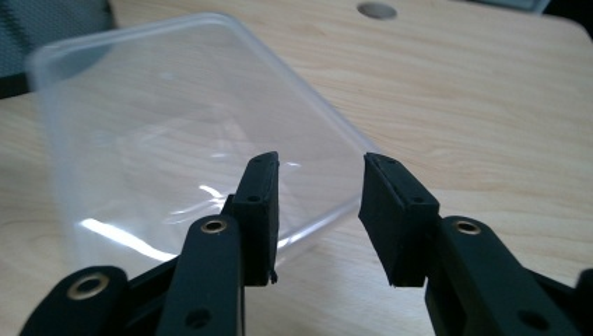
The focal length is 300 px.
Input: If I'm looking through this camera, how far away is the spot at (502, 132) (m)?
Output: 0.245
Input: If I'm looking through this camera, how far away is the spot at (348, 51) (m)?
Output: 0.307
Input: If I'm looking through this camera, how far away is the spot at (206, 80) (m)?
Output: 0.260
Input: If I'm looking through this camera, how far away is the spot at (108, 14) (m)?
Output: 0.286
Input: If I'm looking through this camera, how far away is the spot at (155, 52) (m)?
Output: 0.281
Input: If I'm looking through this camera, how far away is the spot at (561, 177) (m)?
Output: 0.218
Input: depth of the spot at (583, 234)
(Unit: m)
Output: 0.189
